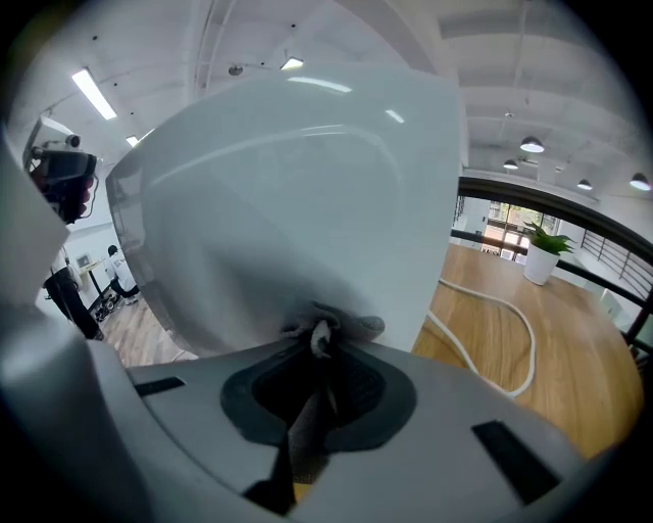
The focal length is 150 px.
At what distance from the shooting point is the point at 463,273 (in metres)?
0.325

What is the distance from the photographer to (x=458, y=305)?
0.231 m

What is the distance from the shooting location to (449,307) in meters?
0.235

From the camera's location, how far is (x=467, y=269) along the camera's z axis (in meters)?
0.339

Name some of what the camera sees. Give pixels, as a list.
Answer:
- grey cloth (335, 328)

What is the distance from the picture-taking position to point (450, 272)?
0.337m
